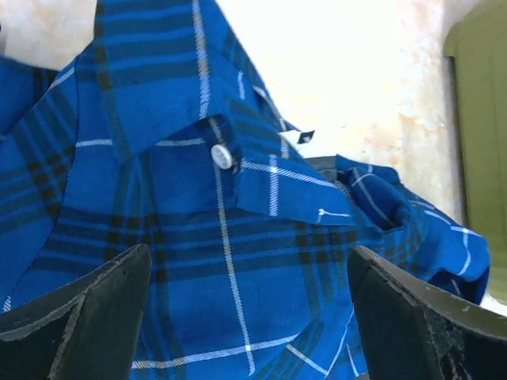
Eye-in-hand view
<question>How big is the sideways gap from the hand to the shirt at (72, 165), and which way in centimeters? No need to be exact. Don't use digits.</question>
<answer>Left: ten centimetres.</answer>
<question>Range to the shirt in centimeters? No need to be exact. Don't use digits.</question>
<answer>Twenty-one centimetres.</answer>
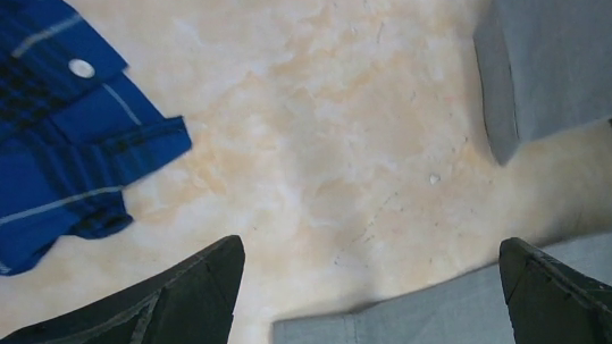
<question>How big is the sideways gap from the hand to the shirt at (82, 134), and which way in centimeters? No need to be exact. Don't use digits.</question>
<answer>Left: seventeen centimetres.</answer>
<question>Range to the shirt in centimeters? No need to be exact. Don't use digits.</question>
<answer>Twenty-six centimetres.</answer>
